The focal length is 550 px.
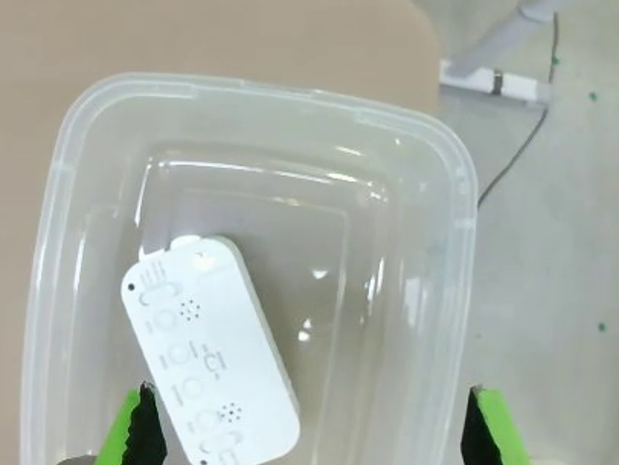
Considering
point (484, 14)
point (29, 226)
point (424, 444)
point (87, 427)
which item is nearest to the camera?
point (424, 444)

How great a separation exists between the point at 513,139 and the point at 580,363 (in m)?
0.64

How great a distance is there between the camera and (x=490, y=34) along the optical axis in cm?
104.3

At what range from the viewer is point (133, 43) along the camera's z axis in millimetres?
347

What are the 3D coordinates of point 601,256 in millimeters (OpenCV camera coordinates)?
(808, 64, 1384)

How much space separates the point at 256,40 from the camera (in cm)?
35.4

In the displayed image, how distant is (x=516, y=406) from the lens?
1356 mm

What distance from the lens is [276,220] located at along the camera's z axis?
356mm

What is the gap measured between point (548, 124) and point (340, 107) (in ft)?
4.25

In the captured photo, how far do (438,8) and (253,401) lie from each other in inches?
50.41

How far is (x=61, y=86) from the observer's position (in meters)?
0.34

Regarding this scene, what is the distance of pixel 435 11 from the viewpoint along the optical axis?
1.33m

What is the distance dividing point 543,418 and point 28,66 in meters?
1.46

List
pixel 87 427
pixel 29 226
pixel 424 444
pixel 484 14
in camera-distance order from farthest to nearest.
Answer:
pixel 484 14 → pixel 29 226 → pixel 87 427 → pixel 424 444

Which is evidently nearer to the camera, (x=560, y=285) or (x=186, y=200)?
(x=186, y=200)

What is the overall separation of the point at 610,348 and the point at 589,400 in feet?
0.52

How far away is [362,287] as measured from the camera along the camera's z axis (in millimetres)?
361

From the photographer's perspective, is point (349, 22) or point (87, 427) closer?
point (87, 427)

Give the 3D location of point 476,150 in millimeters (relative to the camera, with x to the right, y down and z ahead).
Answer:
(425, -209, 1354)

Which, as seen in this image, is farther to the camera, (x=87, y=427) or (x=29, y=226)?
(x=29, y=226)

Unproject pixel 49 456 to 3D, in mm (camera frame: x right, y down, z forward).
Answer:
(-142, 123, 263)

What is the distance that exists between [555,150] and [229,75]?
1.25 metres

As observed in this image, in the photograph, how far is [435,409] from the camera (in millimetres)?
266
